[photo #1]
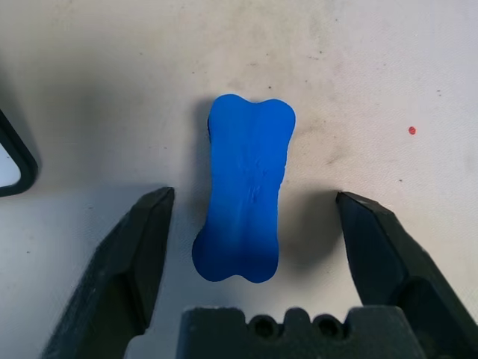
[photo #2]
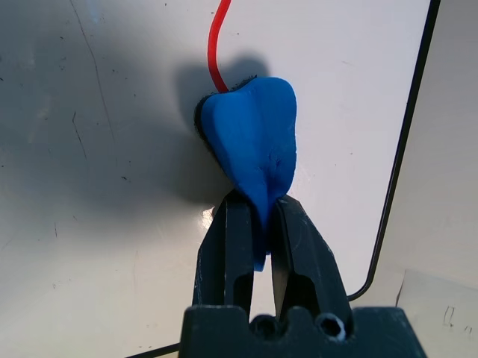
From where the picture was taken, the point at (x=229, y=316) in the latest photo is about 61 mm away.
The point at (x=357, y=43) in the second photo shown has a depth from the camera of 134 mm.
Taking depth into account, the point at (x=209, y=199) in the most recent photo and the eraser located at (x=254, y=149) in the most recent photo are 39 mm apart.
